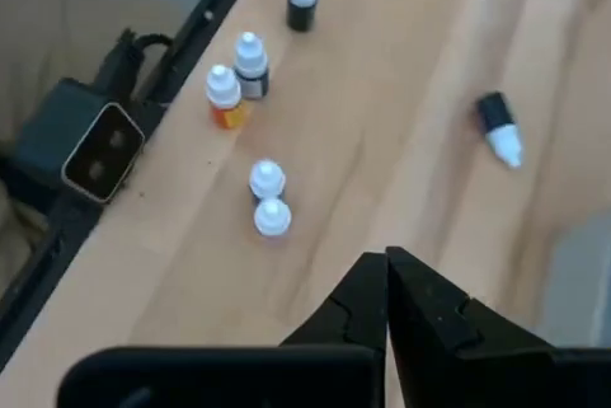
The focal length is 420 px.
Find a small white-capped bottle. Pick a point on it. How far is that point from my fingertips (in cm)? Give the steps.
Where the fingertips would meet: pixel (385, 259), depth ≈ 10.9 cm
Small white-capped bottle: pixel (250, 66), depth ≈ 21.9 cm
Ahead = object depth − fingertip depth = 21.9 − 10.9 = 11.0 cm
Right of the fingertips ≈ -6.1 cm
Down from the fingertips ≈ -8.3 cm
Distance = √(ahead² + right² + down²) = √(11.0² + (-6.1)² + (-8.3)²) = 15.1 cm
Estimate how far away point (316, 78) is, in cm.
26.1
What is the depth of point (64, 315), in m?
0.201
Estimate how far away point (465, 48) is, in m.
0.286
